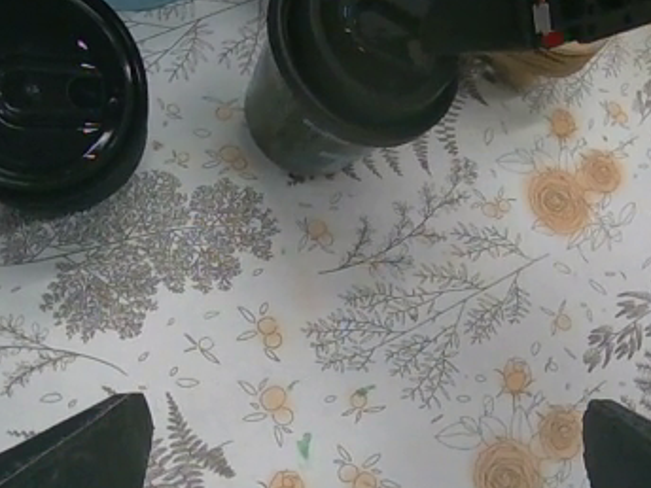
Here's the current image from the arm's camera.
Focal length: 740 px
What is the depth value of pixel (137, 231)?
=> 0.374 m
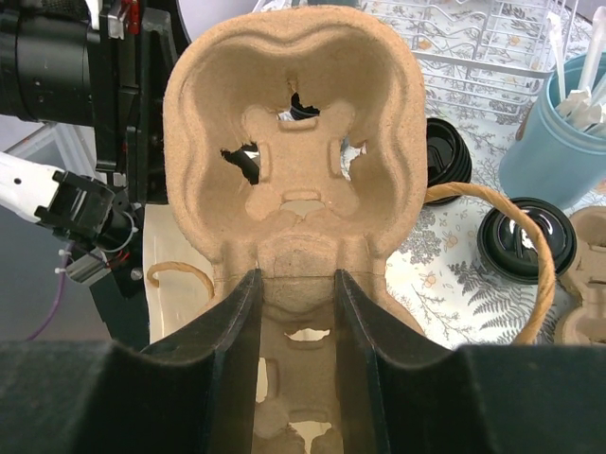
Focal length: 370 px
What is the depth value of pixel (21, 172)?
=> 0.413 m
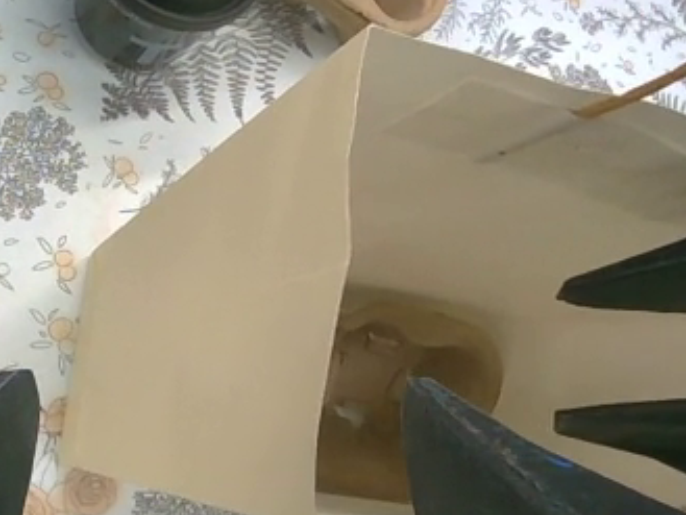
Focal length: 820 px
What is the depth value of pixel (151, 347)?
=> 0.275 m
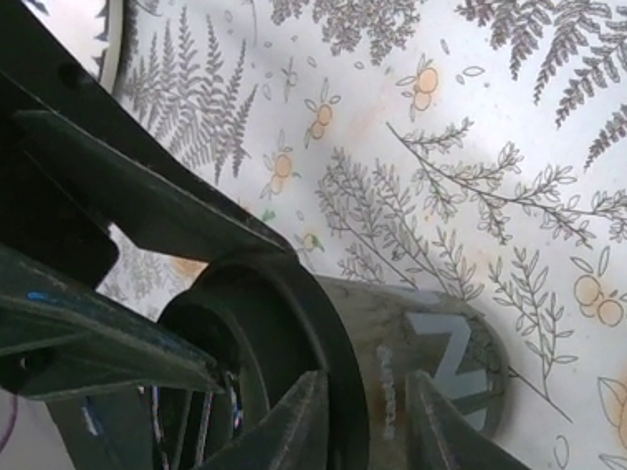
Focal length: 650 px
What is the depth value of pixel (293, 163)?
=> 0.322 m
